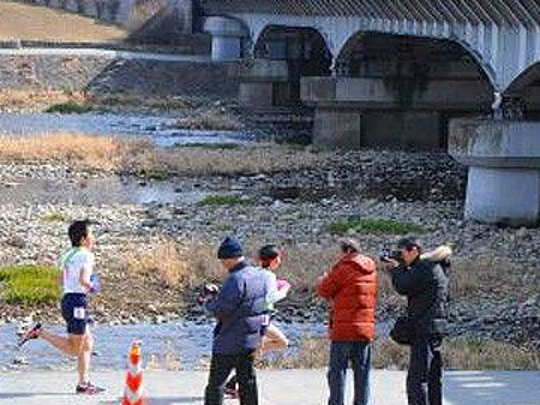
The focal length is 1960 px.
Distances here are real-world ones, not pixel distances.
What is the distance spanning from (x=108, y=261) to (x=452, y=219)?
886 cm

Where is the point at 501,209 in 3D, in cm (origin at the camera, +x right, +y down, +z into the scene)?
(409, 12, 3450)

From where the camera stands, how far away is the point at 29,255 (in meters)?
29.4

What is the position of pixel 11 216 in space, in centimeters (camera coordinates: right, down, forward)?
(-467, 26, 3529)

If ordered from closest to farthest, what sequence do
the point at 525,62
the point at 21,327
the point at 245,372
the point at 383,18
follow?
the point at 245,372
the point at 21,327
the point at 525,62
the point at 383,18

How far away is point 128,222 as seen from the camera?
34537 mm

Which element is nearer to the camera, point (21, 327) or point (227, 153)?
point (21, 327)

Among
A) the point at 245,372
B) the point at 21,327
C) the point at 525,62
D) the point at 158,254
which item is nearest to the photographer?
the point at 245,372

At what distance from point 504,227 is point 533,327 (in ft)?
34.1

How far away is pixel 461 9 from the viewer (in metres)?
38.6

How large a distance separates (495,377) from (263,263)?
314 centimetres

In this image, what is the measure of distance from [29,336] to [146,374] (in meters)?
1.37

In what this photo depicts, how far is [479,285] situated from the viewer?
27.2m

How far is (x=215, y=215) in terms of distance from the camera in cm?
3604

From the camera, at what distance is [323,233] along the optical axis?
33.2 meters

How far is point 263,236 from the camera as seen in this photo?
32446mm

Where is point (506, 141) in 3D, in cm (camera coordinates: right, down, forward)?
(417, -107, 3449)

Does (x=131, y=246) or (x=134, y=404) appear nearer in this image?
(x=134, y=404)

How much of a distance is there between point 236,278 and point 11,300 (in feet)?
32.5

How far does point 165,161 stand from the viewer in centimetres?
4812

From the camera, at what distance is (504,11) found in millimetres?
34839

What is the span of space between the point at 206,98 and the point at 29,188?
3732 cm

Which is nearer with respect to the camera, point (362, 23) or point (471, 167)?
point (471, 167)
